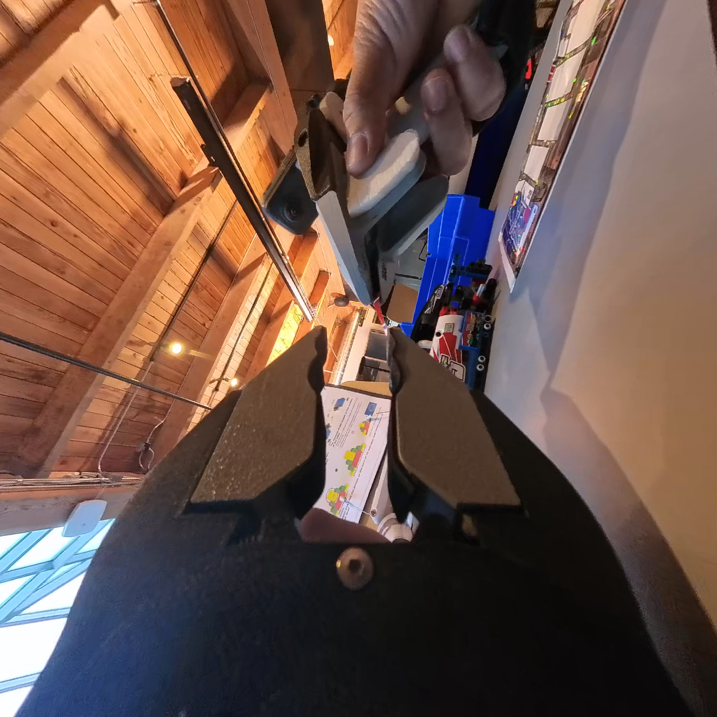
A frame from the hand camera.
Q: Tell me which of pixel (639, 328) and pixel (66, 414) is more distant from the lens.
A: pixel (66, 414)
Q: Judging from the image, how far is pixel (582, 283) from pixel (22, 633) (m)?
A: 7.53
Q: Estimate the camera's range to pixel (582, 283). Measure in m.
A: 0.12
